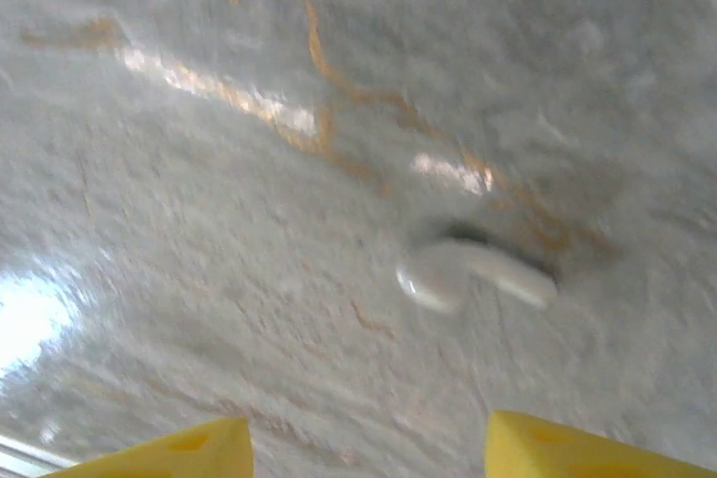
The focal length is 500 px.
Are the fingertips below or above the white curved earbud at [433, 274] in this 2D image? below
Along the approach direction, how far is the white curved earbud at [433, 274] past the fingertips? 0.8in
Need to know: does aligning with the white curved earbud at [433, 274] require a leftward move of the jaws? no
